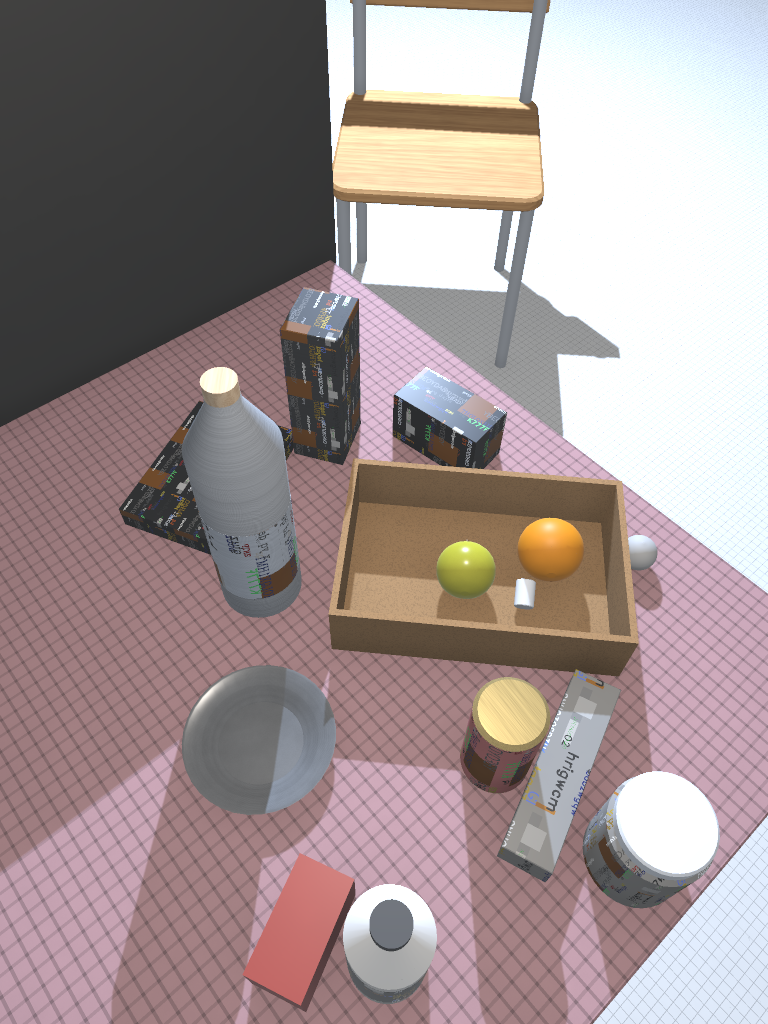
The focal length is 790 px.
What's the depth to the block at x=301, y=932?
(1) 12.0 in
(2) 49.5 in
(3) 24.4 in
3

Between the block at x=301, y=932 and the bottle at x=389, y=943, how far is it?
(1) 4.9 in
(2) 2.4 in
1

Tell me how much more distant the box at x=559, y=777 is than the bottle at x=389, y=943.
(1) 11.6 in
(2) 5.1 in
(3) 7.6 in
3

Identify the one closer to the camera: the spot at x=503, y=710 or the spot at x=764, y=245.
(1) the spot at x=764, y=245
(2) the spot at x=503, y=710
2

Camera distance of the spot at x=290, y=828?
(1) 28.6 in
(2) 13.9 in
1

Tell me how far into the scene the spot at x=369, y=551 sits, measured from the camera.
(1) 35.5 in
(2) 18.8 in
1

